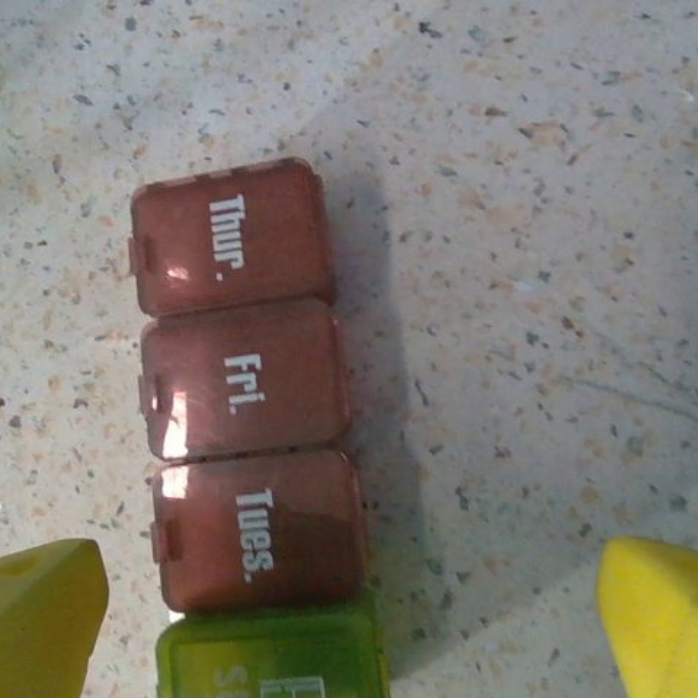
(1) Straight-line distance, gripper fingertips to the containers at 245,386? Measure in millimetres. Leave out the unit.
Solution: 39
